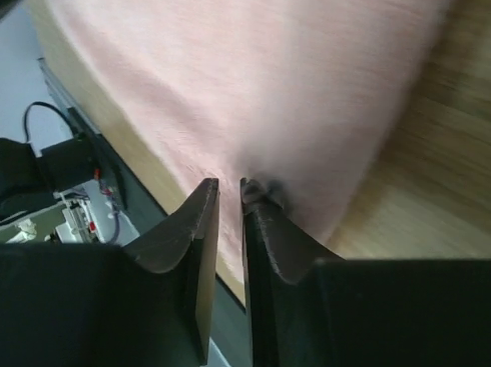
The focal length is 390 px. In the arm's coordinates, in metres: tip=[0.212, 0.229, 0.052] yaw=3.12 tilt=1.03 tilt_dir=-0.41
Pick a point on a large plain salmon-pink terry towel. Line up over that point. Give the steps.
Large plain salmon-pink terry towel: pixel (258, 33)
Where the gripper would land: (269, 171)
Offset right in the picture ≈ -0.010 m
Offset up in the picture ≈ 0.054 m
Picture right, in the arm's axes = (cos(yaw), sin(yaw)) = (cos(3.12), sin(3.12)) = (-1.000, 0.022)
Picture up, in the arm's axes = (-sin(yaw), cos(yaw)) = (-0.022, -1.000)
Move = offset right × picture right + offset up × picture up = -0.010 × (-1.000, 0.022) + 0.054 × (-0.022, -1.000) = (0.009, -0.054) m
Goal = tip + move = (0.212, 0.229) + (0.009, -0.054) = (0.221, 0.175) m
Length of the move = √(0.009² + (-0.054)²) = 0.055 m
Already lined up (within 0.02 m)? 0.055 ≥ 0.02, so no
